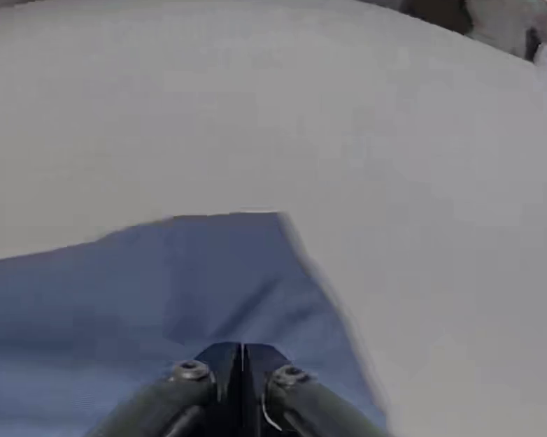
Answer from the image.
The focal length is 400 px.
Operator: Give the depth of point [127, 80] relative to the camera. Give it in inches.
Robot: Around 15.3 inches.
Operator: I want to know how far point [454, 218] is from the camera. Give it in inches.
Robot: Around 9.5 inches.
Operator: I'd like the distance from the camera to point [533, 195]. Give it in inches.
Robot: Around 10.5 inches.
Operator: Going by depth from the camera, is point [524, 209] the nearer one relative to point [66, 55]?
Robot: Yes.
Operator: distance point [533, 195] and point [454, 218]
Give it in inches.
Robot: Around 3.5 inches.
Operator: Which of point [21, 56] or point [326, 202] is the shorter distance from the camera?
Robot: Point [326, 202].
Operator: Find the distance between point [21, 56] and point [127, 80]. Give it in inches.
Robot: Around 9.5 inches.
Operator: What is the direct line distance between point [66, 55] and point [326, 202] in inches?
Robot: Around 17.3 inches.
